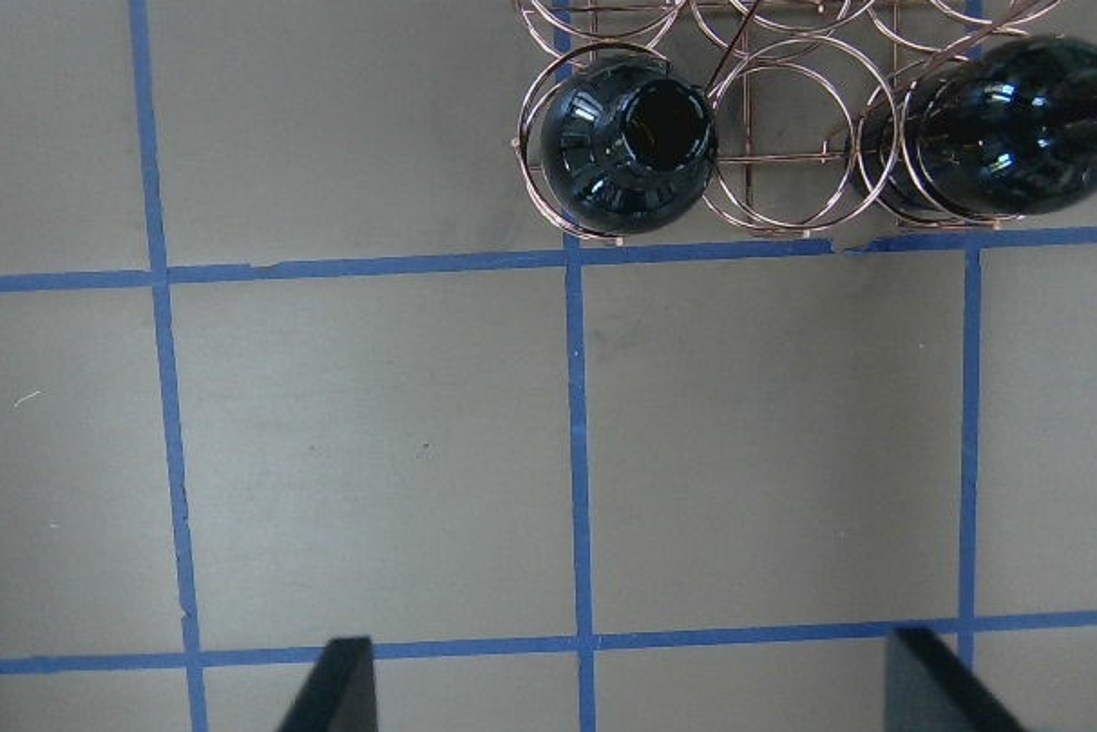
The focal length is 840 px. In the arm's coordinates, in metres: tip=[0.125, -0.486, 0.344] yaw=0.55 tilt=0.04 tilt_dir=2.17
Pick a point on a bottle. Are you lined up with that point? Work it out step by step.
Bottle: pixel (1021, 129)
Spot straight below the gripper: (585, 406)
Offset right in the picture ≈ 0.163 m
Offset up in the picture ≈ 0.129 m
Picture right, in the arm's axes = (cos(yaw), sin(yaw)) = (cos(0.55), sin(0.55)) = (0.853, 0.523)
Picture up, in the arm's axes = (-sin(yaw), cos(yaw)) = (-0.523, 0.853)
Move = offset right * picture right + offset up * picture up = 0.163 * (0.853, 0.523) + 0.129 * (-0.523, 0.853) = (0.072, 0.195) m
Goal = tip + move = (0.125, -0.486) + (0.072, 0.195) = (0.197, -0.291) m
Distance to move = sqrt(0.072^2 + 0.195^2) = 0.208 m
Lined up (within 0.02 m)? 0.208 >= 0.02, so no
